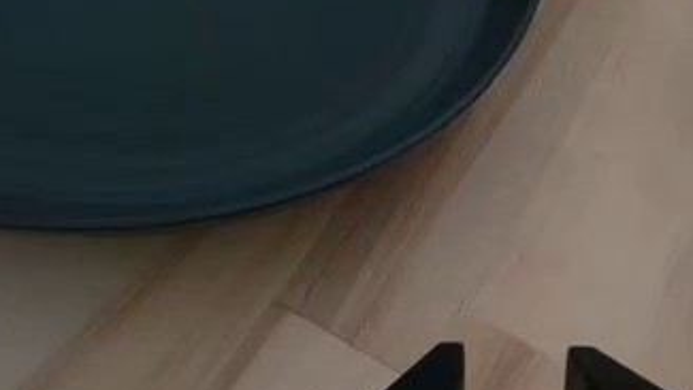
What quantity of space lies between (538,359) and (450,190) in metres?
0.055

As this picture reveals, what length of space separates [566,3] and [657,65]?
0.132 feet

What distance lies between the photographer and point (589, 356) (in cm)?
9.5

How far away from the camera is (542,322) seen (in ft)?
0.606

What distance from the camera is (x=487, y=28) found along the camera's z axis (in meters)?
0.207

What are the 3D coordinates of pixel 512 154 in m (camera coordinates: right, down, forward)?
(0.052, -0.013, 0.212)

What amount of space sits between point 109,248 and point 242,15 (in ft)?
0.267

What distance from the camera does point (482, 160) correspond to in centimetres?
21.0

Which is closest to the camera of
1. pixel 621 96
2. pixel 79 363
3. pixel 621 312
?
pixel 79 363

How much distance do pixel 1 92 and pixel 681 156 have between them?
20.1 cm

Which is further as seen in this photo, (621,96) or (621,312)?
(621,96)

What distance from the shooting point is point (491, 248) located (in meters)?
0.195

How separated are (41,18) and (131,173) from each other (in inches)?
2.24

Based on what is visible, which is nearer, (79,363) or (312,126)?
(79,363)

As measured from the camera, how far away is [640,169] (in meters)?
0.215

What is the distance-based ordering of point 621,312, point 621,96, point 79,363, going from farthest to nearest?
point 621,96
point 621,312
point 79,363

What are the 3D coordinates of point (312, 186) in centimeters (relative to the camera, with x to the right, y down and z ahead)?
(-0.7, -0.2, 16.3)

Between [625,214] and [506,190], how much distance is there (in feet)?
0.129

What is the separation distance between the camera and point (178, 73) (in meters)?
0.207

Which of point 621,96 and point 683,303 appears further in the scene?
point 621,96

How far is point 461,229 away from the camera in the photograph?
19.7 centimetres

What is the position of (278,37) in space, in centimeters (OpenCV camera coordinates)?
(-1.9, -4.7, 21.9)

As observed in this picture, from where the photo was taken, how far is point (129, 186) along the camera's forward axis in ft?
0.599
